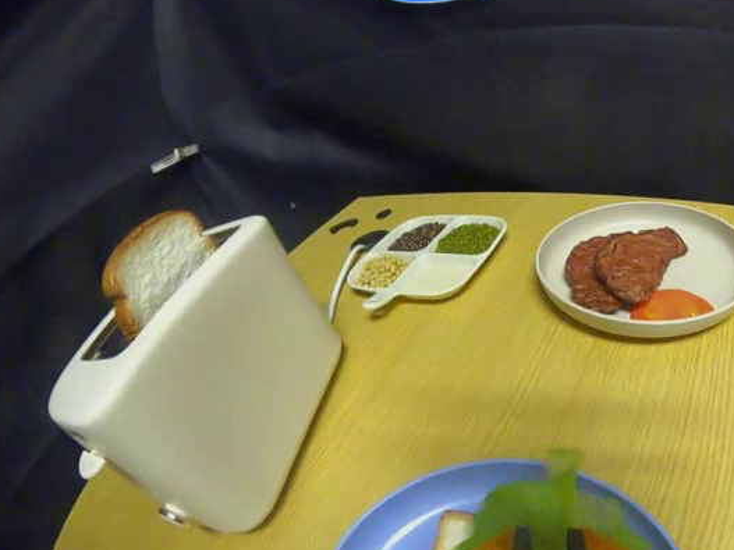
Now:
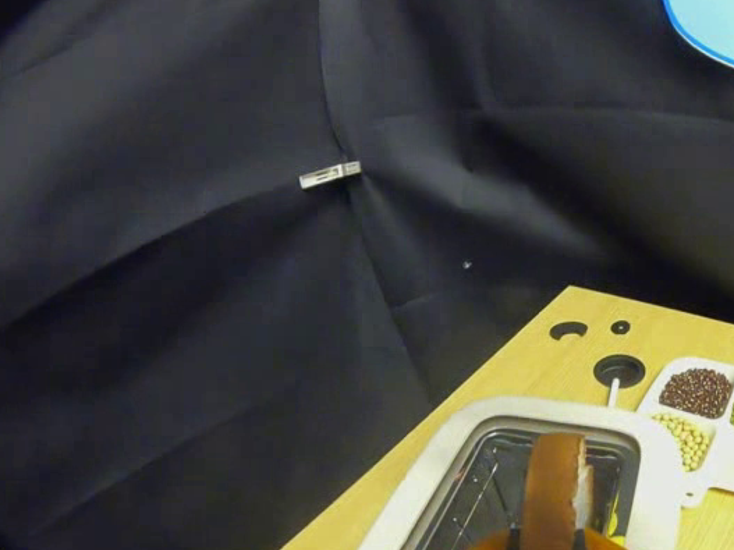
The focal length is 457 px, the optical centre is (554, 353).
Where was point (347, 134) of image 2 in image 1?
[184, 125]
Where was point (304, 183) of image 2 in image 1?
[154, 169]
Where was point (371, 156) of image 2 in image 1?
[204, 138]
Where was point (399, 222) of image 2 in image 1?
[233, 181]
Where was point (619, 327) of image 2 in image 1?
[382, 214]
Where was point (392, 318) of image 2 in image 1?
hidden
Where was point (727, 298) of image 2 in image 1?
[470, 177]
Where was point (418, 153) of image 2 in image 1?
[238, 127]
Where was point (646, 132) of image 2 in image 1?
[374, 66]
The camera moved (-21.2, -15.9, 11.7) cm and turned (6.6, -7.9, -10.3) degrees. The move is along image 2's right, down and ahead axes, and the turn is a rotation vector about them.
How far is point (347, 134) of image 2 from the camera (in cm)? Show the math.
Match in image 1: (184, 125)
Lens distortion: too large to triangulate
Depth ~ 57.0 cm
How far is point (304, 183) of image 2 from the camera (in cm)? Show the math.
Match in image 1: (154, 169)
Lens distortion: too large to triangulate
Depth ~ 54.7 cm
